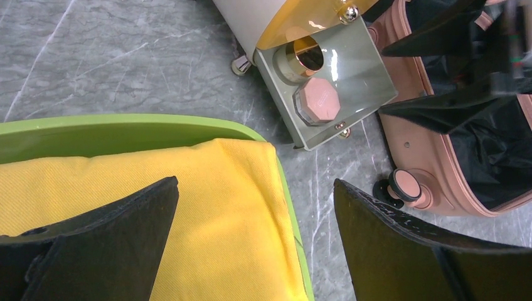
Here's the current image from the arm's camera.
[INFO] tool tip to the yellow cloth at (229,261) (m): 0.110
[INFO] the green tray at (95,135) distance (gripper tips) (m): 0.150
